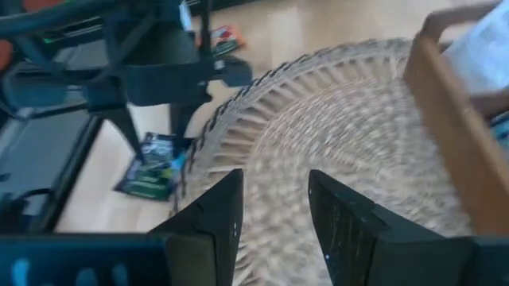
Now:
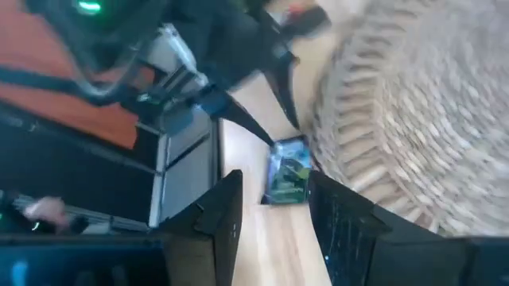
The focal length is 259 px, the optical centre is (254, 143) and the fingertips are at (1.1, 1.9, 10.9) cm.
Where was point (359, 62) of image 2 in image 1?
[256, 106]
